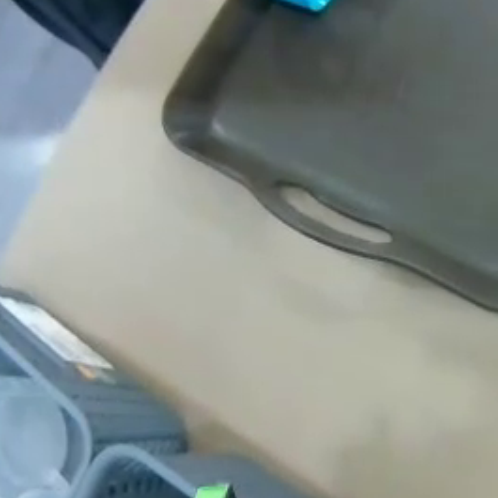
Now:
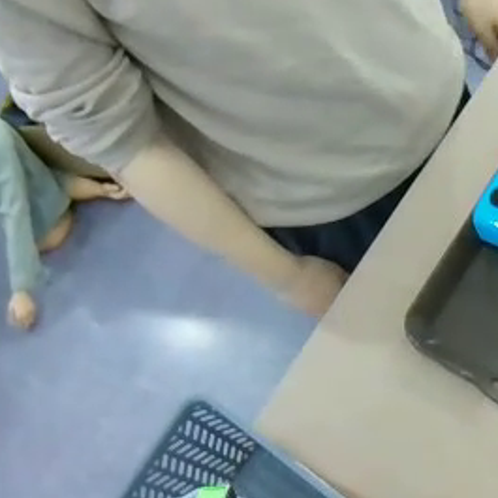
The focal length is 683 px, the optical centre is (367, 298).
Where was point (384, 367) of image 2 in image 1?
[145, 174]
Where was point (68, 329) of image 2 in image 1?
out of view
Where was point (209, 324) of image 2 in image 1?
[44, 140]
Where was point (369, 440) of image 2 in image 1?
[128, 273]
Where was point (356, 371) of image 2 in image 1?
[111, 182]
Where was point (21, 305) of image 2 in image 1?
out of view
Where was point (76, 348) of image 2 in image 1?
out of view
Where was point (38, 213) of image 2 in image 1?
out of view
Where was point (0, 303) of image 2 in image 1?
out of view
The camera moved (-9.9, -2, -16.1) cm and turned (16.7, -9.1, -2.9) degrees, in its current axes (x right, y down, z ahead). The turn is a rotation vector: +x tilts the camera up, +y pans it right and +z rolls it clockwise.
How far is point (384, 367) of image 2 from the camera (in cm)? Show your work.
In image 1: (145, 174)
Lens distortion: too large to triangulate
Depth by eye ≈ 66.1 cm
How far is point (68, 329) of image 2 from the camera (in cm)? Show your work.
In image 1: out of view, so can't triangulate
Depth by eye ≈ 216.1 cm
